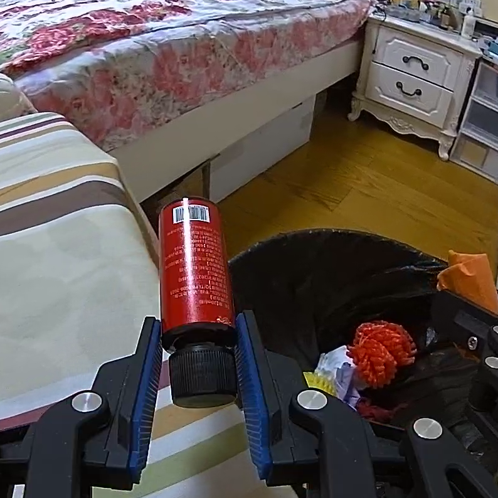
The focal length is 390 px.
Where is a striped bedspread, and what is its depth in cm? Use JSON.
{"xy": [16, 243], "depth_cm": 21.9}
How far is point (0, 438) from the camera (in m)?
0.068
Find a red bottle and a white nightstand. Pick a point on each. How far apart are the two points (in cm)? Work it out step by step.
Red bottle: pixel (197, 305), depth ≈ 11.1 cm
White nightstand: pixel (413, 82), depth ≈ 138.5 cm
Difference across the image ≈ 115.2 cm
Depth difference = 138.5 − 11.1 = 127.4 cm
Distance = √(difference across the image² + depth difference²) = √(115.2² + 127.4²) = 171.8 cm
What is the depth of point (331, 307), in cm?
36.0
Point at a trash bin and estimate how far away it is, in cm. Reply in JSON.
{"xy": [309, 286], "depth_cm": 34.6}
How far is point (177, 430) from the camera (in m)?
0.142
